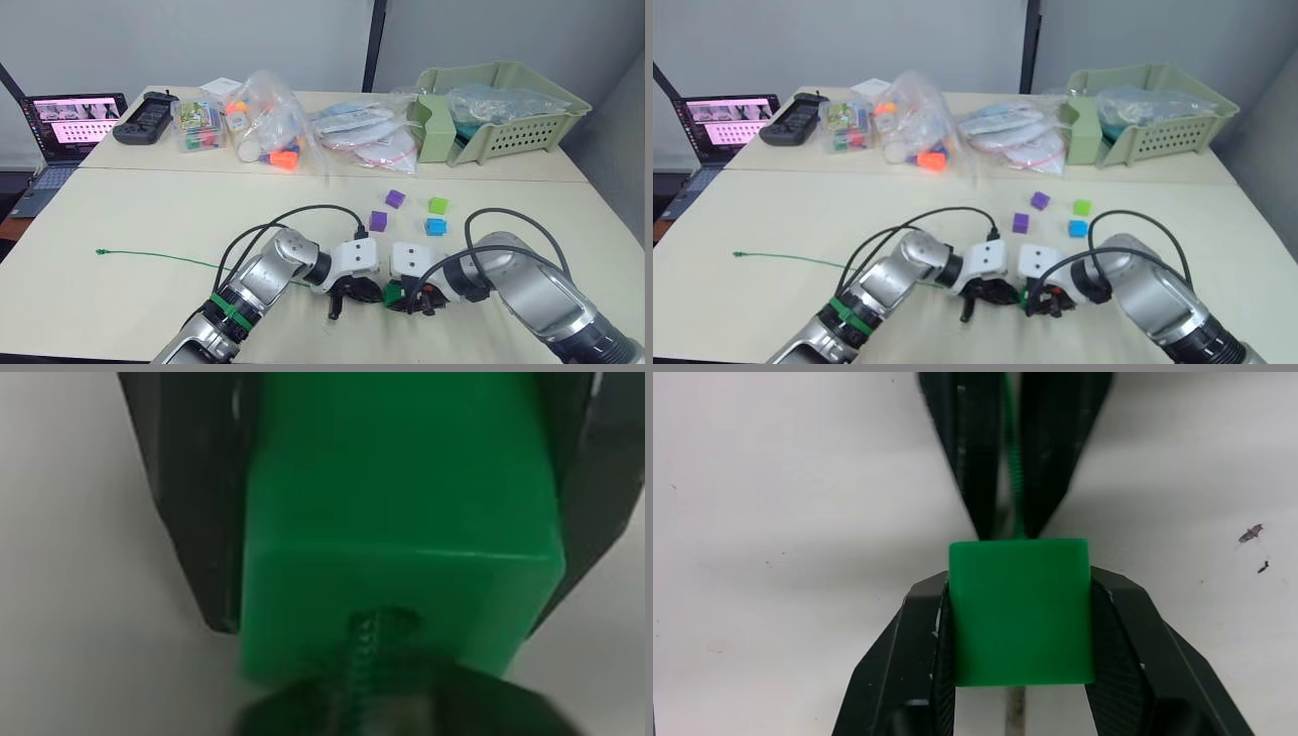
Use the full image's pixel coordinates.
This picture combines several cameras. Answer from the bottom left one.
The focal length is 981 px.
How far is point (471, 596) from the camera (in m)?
0.09
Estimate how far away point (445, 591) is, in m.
0.09
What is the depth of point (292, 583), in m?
0.09
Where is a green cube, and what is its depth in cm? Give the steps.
Pixel: (401, 482)
Edge pixels: (248, 495), (559, 511)
Span in pixels = √((559 − 248)² + (511 − 495)²) = 311 px
True span ≈ 2.7 cm
Distance = focal length × true span / span in pixels = 981 × 2.7 / 311 = 8.5 cm
